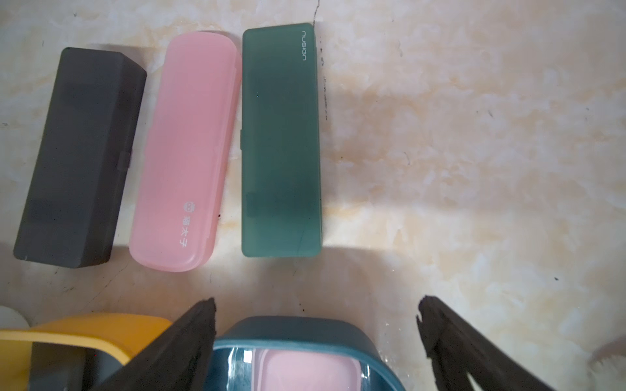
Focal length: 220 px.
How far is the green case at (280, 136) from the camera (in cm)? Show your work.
Physical size ≈ 20.0 cm
Edge pixels: (279, 26), (282, 256)
Size in the image = √((282 − 279)² + (256 − 26)²) = 230 px
Depth = focal length × physical size / size in the image = 220 × 20.0 / 230 = 19.1 cm
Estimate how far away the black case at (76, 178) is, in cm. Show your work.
Physical size ≈ 19.9 cm
Edge pixels: (59, 265), (103, 50)
Size in the image = √((103 − 59)² + (265 − 50)²) = 219 px
Depth = focal length × physical size / size in the image = 220 × 19.9 / 219 = 20.0 cm
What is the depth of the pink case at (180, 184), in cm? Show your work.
Physical size ≈ 22.5 cm
Edge pixels: (167, 270), (206, 32)
Size in the image = √((206 − 167)² + (270 − 32)²) = 241 px
Depth = focal length × physical size / size in the image = 220 × 22.5 / 241 = 20.5 cm
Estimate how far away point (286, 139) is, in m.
0.199
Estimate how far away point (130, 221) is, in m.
0.230
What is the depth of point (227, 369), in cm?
19.9
